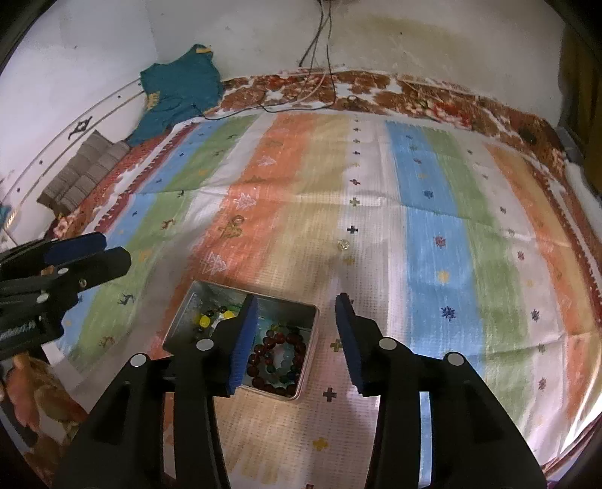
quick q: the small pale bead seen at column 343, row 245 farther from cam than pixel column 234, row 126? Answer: No.
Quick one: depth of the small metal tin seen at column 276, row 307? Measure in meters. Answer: 0.229 m or so.
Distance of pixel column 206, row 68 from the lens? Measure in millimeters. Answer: Maybe 795 mm.
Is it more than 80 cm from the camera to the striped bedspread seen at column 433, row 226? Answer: No.
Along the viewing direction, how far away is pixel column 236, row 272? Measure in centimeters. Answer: That's 31.3 cm.
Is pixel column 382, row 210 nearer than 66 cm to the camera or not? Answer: Yes.
